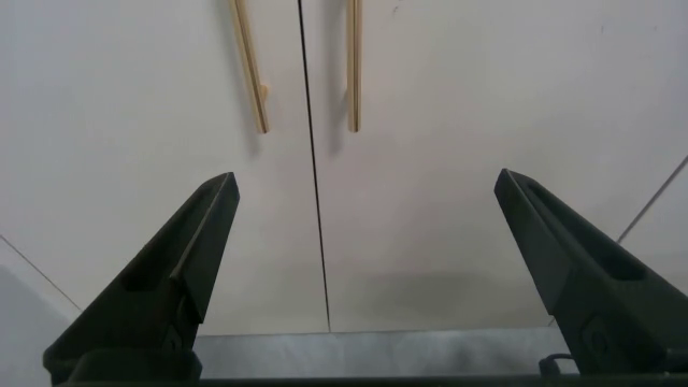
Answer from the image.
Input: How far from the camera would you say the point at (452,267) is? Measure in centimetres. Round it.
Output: 51 centimetres from the camera.
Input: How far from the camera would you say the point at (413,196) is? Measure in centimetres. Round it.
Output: 41 centimetres from the camera.
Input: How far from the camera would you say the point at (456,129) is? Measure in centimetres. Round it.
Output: 34 centimetres from the camera.
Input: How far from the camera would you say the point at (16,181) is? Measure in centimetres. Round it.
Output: 36 centimetres from the camera.
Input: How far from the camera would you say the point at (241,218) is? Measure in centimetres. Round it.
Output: 42 centimetres from the camera.
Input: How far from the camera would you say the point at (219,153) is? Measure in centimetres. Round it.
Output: 35 centimetres from the camera.
